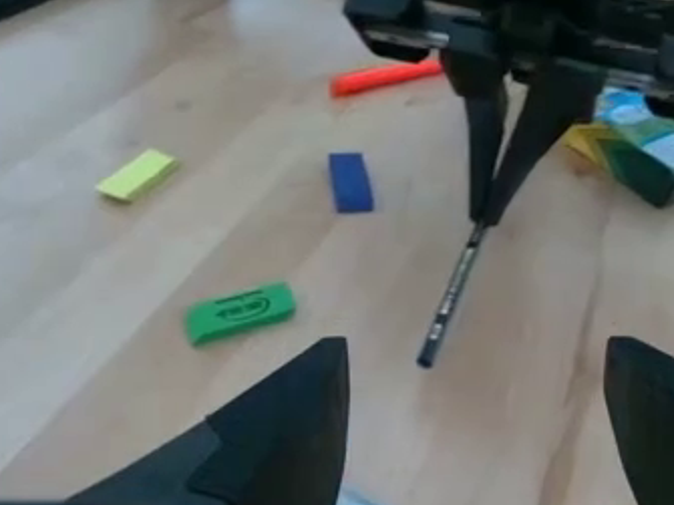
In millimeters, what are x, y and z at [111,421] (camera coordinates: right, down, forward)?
(-87, 66, 268)

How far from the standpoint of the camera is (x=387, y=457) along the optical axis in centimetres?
25.1

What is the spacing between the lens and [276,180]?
1.279 feet

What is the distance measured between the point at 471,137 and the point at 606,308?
108mm

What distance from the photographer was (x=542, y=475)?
0.796 feet

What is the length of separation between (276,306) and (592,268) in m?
0.164

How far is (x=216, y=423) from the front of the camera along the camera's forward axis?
7.7 centimetres

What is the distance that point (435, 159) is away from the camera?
40.5 cm

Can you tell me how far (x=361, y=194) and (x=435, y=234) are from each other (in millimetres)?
50

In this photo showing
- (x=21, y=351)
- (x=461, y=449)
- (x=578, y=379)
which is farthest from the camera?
(x=21, y=351)

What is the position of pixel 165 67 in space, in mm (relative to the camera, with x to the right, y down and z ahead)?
(-122, -135, 494)

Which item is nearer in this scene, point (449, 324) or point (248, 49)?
point (449, 324)

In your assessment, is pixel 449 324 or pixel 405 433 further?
pixel 449 324

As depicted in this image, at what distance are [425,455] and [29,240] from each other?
9.04 inches

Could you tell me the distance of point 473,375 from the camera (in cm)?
27.9

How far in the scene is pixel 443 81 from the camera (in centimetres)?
48.5

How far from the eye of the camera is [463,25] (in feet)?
0.975

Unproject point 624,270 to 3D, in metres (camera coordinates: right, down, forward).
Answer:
(0.152, 0.010, 0.328)

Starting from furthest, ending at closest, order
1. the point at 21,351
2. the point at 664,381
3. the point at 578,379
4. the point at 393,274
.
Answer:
the point at 393,274, the point at 21,351, the point at 578,379, the point at 664,381

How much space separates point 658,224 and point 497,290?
0.387 feet

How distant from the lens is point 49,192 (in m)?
0.382

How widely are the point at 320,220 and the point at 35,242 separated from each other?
14.4 centimetres

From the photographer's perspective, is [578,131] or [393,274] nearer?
[393,274]
